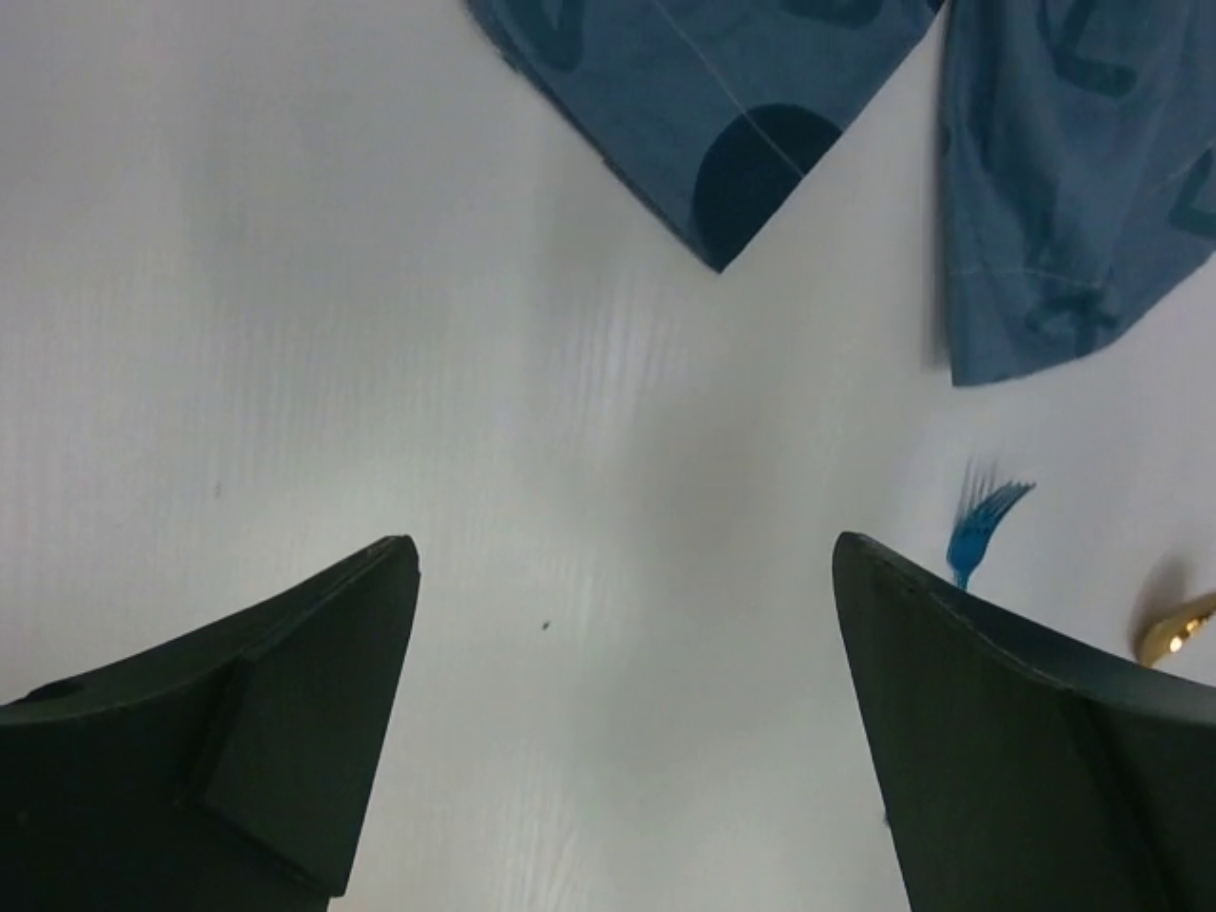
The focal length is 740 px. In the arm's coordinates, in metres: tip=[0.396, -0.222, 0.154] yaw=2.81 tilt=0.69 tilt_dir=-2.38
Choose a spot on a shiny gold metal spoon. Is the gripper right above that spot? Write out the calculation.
Shiny gold metal spoon: at (1167, 635)
Where the gripper would land: (496, 417)
Offset right in the image ≈ 0.382 m
Offset up in the image ≈ -0.161 m
Image right, in the arm's axes = (cos(yaw), sin(yaw)) = (cos(2.81), sin(2.81)) = (-0.946, 0.326)
Image up, in the arm's axes = (-sin(yaw), cos(yaw)) = (-0.326, -0.946)
Move = offset right · image right + offset up · image up = 0.382 · (-0.946, 0.326) + (-0.161) · (-0.326, -0.946) = (-0.309, 0.277) m
Target = tip + move = (0.396, -0.222) + (-0.309, 0.277) = (0.087, 0.055) m
Length of the move = √((-0.309)² + 0.277²) = 0.415 m
Lined up (within 0.02 m)? 0.415 ≥ 0.02, so no
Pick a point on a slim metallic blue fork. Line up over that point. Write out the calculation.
Slim metallic blue fork: at (985, 502)
Where the gripper would land: (496, 417)
Offset right in the image ≈ 0.239 m
Offset up in the image ≈ -0.064 m
Image right, in the arm's axes = (cos(yaw), sin(yaw)) = (cos(2.81), sin(2.81)) = (-0.946, 0.326)
Image up, in the arm's axes = (-sin(yaw), cos(yaw)) = (-0.326, -0.946)
Move = offset right · image right + offset up · image up = 0.239 · (-0.946, 0.326) + (-0.064) · (-0.326, -0.946) = (-0.205, 0.138) m
Target = tip + move = (0.396, -0.222) + (-0.205, 0.138) = (0.191, -0.084) m
Length of the move = √((-0.205)² + 0.138²) = 0.247 m
Lined up to begin with (within 0.02 m)? 0.247 ≥ 0.02, so no
